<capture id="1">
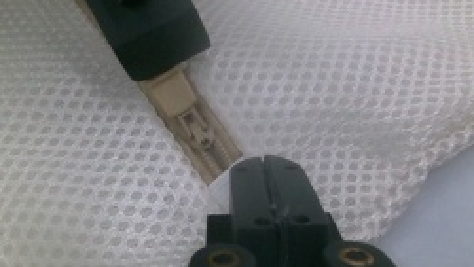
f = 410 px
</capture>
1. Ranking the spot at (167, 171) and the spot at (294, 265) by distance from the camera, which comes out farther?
the spot at (167, 171)
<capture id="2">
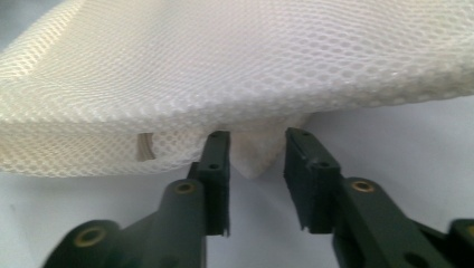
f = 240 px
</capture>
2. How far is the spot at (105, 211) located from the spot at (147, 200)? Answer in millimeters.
26 mm
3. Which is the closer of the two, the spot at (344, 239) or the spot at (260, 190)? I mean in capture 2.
the spot at (344, 239)
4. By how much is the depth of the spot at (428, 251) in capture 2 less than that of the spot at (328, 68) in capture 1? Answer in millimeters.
59 mm
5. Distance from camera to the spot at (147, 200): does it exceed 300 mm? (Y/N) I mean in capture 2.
N
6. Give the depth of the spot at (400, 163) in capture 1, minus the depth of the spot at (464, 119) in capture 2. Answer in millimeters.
-48 mm
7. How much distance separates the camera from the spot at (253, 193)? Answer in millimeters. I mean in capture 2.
136 mm
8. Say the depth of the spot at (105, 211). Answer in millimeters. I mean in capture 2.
141 mm
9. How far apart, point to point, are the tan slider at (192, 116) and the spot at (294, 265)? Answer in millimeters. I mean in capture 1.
45 mm
